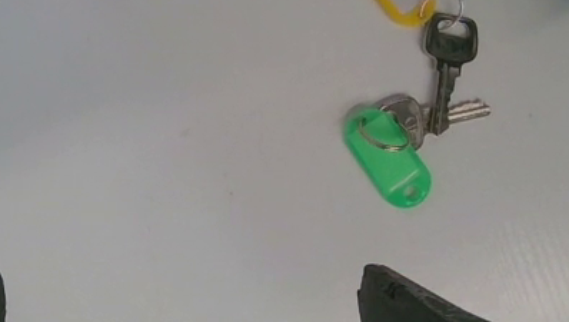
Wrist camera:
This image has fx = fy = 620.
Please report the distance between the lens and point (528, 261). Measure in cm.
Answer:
about 30.0 cm
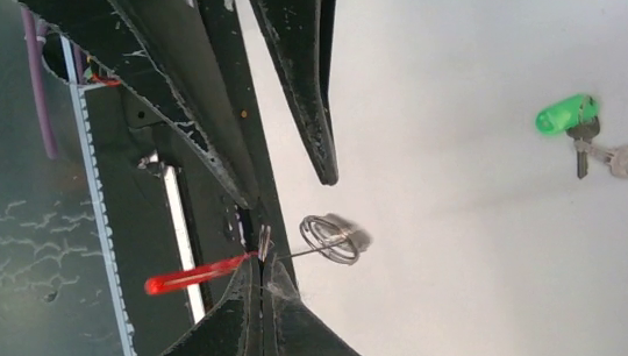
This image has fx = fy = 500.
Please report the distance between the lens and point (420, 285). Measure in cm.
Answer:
about 42.1 cm
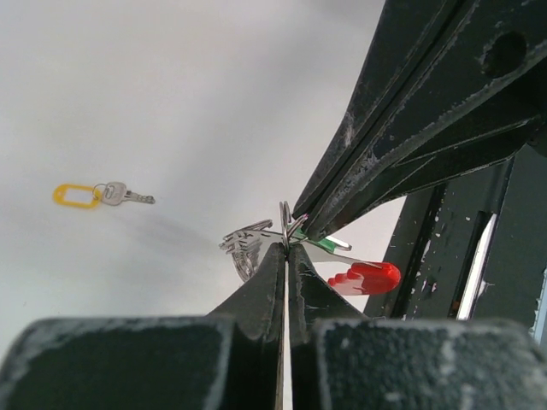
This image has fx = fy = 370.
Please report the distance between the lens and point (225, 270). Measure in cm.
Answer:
about 36.1 cm
